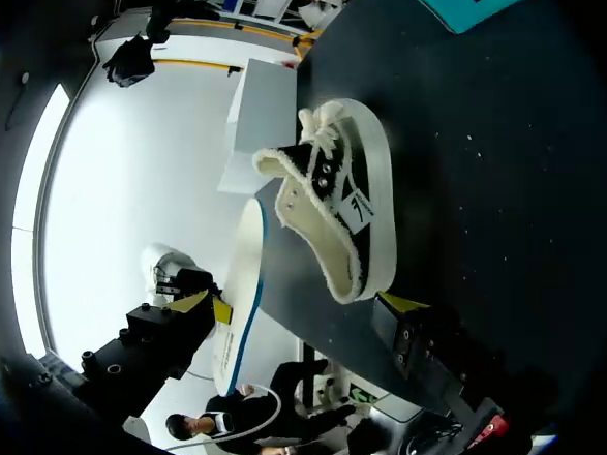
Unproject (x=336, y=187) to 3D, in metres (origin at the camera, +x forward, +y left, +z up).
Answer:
(0.203, -0.031, 0.038)

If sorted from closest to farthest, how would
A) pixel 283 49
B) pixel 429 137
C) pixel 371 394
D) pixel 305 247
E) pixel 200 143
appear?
1. pixel 429 137
2. pixel 305 247
3. pixel 371 394
4. pixel 200 143
5. pixel 283 49

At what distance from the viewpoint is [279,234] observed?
53.4 cm

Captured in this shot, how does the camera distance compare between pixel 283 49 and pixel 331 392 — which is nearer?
pixel 331 392

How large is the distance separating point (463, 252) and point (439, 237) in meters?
0.03

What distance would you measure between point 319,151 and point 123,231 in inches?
62.23

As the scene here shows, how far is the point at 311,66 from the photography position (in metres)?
0.42

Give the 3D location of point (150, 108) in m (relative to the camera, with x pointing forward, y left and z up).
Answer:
(1.261, 1.247, 0.971)

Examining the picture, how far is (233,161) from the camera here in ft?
1.53

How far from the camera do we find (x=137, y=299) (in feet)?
3.73

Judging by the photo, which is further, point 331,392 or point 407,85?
point 331,392

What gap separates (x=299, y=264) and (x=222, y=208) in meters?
1.23

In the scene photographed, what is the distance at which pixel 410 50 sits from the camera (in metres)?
0.18

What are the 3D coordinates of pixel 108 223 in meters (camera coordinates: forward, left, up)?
(1.084, 1.378, 0.011)

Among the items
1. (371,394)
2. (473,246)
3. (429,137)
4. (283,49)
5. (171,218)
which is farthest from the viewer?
(283,49)

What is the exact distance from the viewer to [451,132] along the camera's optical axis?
15.4 centimetres

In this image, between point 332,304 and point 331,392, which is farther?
point 331,392

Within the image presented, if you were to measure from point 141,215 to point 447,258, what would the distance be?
1648 millimetres

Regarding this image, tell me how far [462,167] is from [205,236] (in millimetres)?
1531

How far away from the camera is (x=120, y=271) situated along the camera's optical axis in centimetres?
110.0

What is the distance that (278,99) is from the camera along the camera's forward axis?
463 mm

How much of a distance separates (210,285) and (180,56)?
2370 millimetres

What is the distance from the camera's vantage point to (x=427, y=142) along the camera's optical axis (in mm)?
180
